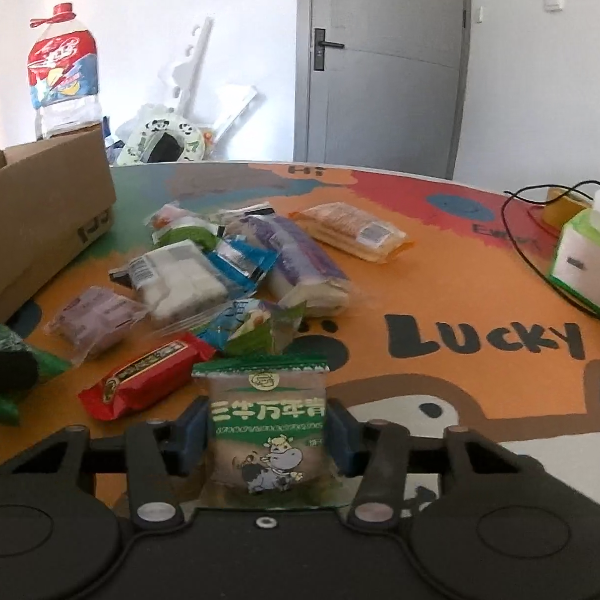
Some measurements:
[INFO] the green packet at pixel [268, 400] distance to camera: 127 mm
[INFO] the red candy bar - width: 23 mm
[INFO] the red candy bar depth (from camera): 163 mm
